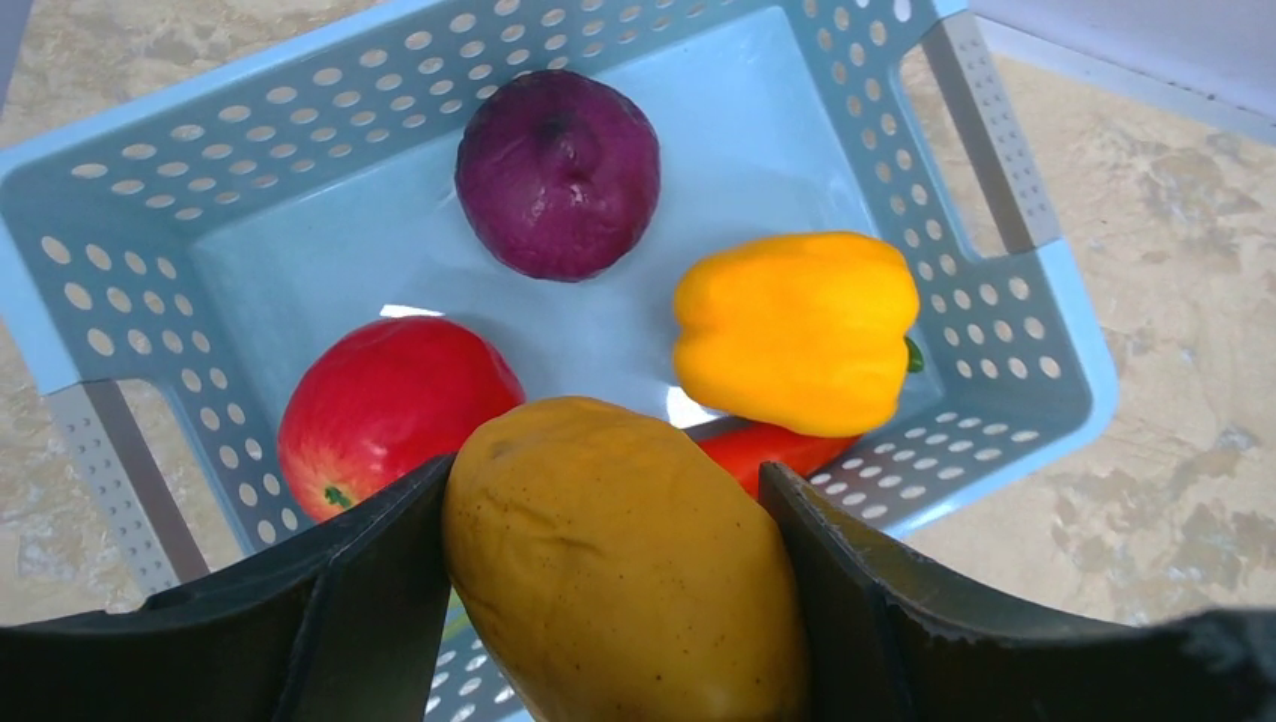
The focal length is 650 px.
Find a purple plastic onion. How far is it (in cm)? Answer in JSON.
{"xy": [557, 173], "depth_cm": 21.4}
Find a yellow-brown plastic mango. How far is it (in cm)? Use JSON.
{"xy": [625, 572], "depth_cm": 9.3}
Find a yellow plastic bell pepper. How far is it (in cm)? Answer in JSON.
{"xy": [798, 331], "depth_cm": 21.6}
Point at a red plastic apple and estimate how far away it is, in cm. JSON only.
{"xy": [391, 414], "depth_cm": 19.5}
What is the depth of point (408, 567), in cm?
10.4
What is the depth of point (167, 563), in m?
0.18
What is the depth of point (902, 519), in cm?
20.5
